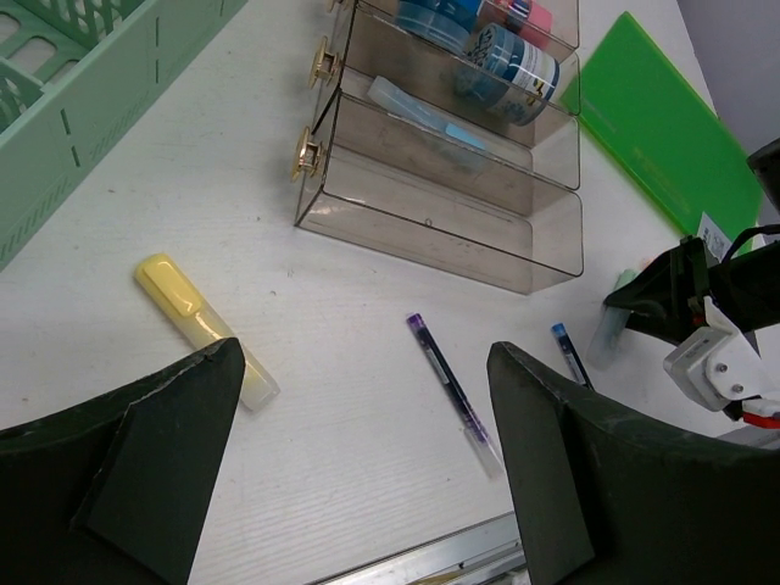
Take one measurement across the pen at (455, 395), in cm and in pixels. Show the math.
Actual size ≈ 14.3 cm
Opposite edges: (411, 315), (499, 475)
Size in the image = √((499 - 411)² + (475 - 315)²) = 183 px
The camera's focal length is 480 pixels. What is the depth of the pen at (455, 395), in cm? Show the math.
Distance from the camera = focal length × actual size / size in the image = 480 × 14.3 / 183 = 37.5 cm
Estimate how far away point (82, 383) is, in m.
0.274
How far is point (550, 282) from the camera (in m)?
0.398
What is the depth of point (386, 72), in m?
0.411
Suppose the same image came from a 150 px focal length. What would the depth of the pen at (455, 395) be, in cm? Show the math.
Distance from the camera = focal length × actual size / size in the image = 150 × 14.3 / 183 = 11.7 cm
